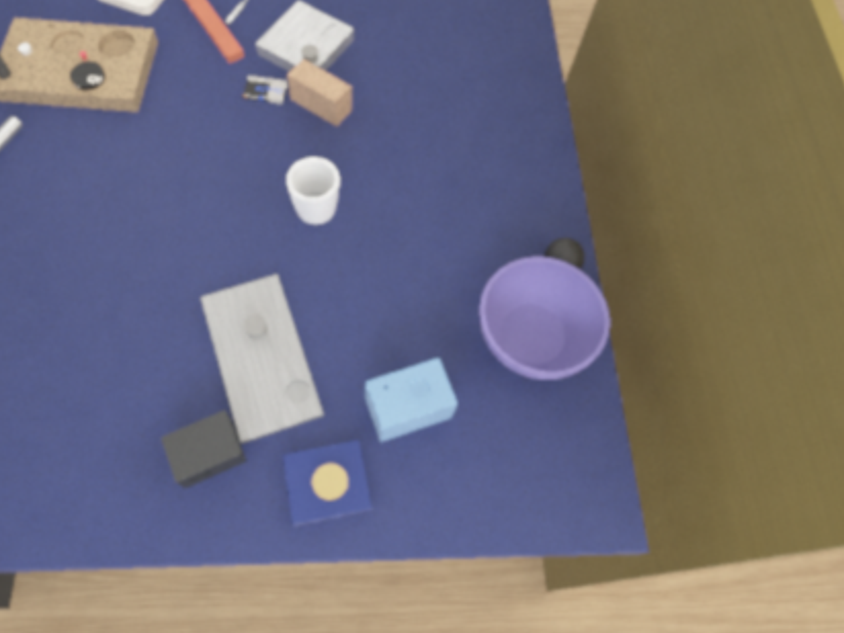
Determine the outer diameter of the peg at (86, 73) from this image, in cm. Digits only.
4.3

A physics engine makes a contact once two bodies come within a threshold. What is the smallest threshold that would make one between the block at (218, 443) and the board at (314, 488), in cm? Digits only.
3.8

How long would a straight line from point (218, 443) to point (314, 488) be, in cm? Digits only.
10.6

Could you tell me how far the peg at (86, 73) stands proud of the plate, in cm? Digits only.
0.8

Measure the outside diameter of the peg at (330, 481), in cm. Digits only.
3.5

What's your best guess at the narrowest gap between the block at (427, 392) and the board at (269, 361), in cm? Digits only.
4.9

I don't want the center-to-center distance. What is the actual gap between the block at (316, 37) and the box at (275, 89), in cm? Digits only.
2.0

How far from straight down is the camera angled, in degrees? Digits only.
24

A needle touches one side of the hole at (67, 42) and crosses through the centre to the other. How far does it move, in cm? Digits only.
4.5

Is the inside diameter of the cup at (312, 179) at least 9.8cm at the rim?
nope

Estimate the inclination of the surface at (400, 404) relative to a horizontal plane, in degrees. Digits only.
1

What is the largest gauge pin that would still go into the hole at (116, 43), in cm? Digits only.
4.8

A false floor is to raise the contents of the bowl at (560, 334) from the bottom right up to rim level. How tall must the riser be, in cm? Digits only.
5.5

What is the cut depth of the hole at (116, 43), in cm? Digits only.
1.4

